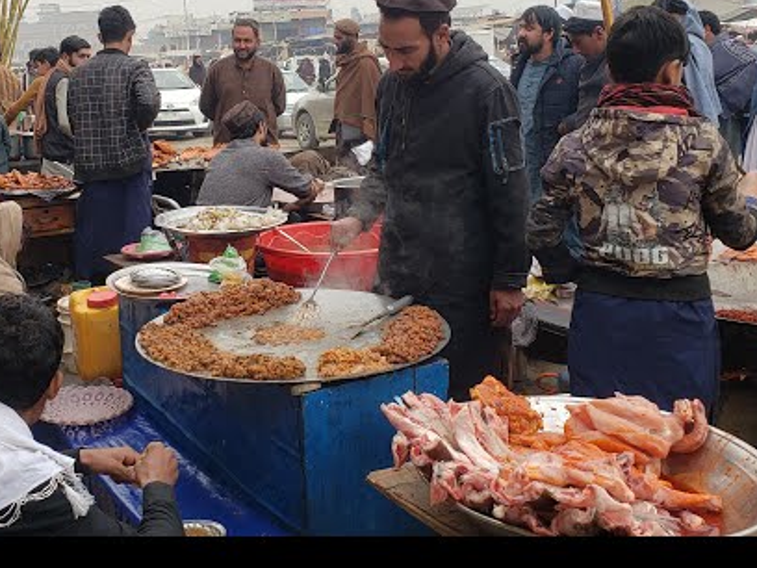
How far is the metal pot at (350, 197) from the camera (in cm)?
542.0
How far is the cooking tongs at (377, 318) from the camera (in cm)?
291.2
